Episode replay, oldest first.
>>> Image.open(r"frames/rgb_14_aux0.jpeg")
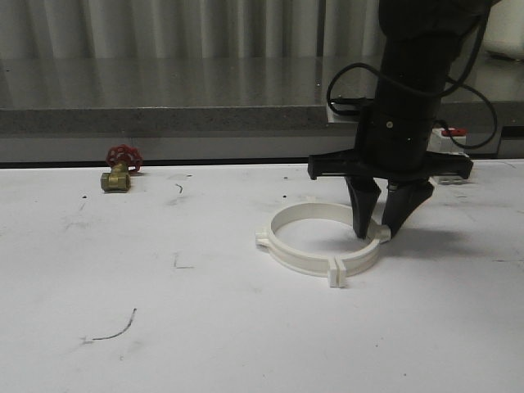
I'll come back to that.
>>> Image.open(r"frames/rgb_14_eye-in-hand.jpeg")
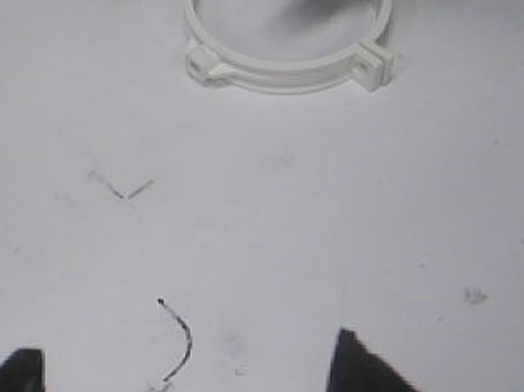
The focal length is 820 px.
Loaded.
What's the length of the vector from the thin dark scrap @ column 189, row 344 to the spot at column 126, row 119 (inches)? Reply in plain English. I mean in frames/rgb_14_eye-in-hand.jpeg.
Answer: The actual distance between the thin dark scrap @ column 189, row 344 and the spot at column 126, row 119 is close to 5.5 inches.
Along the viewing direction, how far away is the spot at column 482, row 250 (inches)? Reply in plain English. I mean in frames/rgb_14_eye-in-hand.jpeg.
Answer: The estimated depth of the spot at column 482, row 250 from the camera is 16.1 inches.
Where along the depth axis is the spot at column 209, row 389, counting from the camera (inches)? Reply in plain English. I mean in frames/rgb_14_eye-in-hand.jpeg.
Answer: The distance between the lens and the spot at column 209, row 389 is 14.4 inches.
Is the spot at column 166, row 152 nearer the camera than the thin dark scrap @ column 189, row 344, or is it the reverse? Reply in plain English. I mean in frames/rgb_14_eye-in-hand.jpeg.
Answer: For the spot at column 166, row 152 versus the thin dark scrap @ column 189, row 344, closer to the camera is the thin dark scrap @ column 189, row 344.
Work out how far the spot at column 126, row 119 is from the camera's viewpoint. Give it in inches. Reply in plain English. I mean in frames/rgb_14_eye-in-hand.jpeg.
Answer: Measured from the camera, the spot at column 126, row 119 is 17.8 inches away.
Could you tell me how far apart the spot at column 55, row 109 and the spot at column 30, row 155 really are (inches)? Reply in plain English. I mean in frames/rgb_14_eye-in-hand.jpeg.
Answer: Straight-line distance, the spot at column 55, row 109 to the spot at column 30, row 155: 1.3 inches.
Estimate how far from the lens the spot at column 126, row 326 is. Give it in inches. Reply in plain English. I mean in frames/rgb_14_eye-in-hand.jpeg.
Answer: The estimated depth of the spot at column 126, row 326 from the camera is 15.0 inches.
